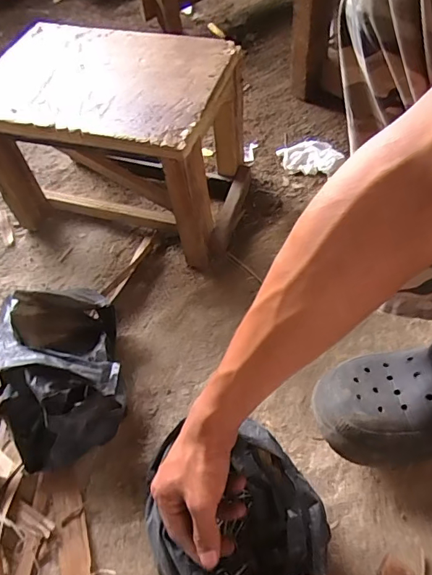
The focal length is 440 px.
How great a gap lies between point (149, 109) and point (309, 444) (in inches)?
17.12

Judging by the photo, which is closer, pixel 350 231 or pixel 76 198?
pixel 350 231

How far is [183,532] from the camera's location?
1.295 ft

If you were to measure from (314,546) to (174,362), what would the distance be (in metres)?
0.266

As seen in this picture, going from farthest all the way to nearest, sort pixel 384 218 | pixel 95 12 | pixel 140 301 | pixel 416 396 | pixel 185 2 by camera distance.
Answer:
pixel 95 12, pixel 185 2, pixel 140 301, pixel 416 396, pixel 384 218

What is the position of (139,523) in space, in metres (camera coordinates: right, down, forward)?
(-0.082, 0.255, 0.470)

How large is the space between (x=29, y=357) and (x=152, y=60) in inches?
15.98

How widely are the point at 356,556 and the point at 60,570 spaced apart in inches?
12.08

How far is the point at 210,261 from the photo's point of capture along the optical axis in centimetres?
65.0

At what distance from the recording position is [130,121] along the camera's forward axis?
0.519 meters

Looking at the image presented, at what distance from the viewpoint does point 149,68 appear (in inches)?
22.77

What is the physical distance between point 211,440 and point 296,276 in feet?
0.563

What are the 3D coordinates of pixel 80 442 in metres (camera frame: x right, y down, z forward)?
(-0.146, 0.168, 0.476)

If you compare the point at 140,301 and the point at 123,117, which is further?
the point at 140,301

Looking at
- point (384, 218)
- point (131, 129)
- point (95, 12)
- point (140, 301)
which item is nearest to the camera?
point (384, 218)

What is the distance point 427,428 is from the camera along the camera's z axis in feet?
1.408

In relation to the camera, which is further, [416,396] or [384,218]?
[416,396]

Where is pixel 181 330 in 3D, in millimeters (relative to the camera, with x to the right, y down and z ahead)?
(-46, 58, 595)

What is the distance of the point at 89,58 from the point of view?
0.607m

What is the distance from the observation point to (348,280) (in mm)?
282

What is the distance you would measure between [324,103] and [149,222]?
0.415 metres

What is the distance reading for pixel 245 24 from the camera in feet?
3.378

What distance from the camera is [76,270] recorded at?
69.3 centimetres
